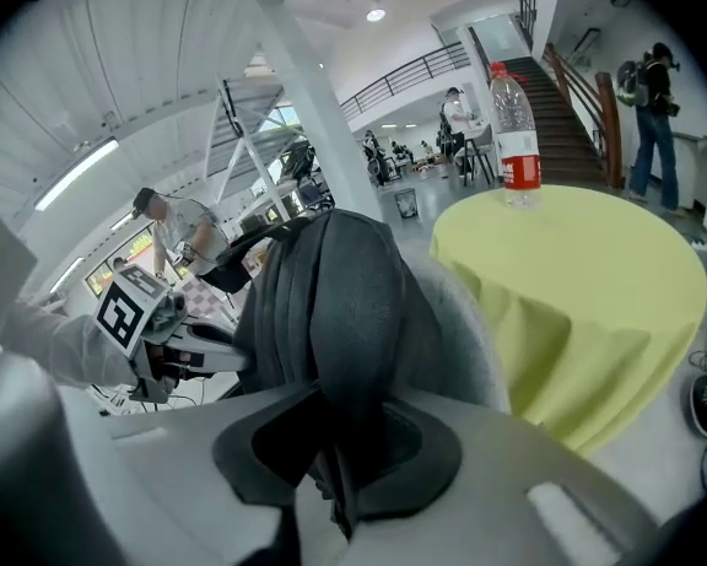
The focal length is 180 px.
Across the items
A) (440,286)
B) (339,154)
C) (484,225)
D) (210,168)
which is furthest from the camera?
(210,168)

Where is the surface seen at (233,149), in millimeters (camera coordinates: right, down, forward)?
(-1395, -1607, 1661)

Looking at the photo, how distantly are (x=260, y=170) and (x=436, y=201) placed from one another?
1876 mm

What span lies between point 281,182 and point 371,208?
707 millimetres

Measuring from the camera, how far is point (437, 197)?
2153mm

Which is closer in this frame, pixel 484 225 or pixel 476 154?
pixel 484 225

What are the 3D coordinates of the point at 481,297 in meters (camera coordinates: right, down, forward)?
(0.178, 0.020, 0.230)

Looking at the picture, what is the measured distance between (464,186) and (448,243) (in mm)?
2634

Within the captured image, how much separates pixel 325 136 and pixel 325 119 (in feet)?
0.414

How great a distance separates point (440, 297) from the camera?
0.152 metres

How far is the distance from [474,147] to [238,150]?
8.293ft

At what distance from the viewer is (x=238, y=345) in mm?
214

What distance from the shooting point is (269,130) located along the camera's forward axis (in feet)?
3.274

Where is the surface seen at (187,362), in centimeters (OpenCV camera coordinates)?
(-20.9, 10.1, 17.1)

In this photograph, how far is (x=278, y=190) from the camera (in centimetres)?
115.7

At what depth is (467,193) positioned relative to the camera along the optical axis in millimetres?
1894

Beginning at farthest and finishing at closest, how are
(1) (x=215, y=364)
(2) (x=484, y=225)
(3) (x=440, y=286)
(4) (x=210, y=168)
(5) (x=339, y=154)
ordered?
(4) (x=210, y=168) → (5) (x=339, y=154) → (2) (x=484, y=225) → (1) (x=215, y=364) → (3) (x=440, y=286)

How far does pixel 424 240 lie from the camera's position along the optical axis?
4.310 feet

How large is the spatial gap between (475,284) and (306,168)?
4.383 ft

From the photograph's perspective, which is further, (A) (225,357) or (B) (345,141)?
(B) (345,141)

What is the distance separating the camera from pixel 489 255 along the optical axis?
0.249 metres

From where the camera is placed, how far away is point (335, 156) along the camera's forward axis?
43.87 inches

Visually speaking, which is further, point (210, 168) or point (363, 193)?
point (210, 168)
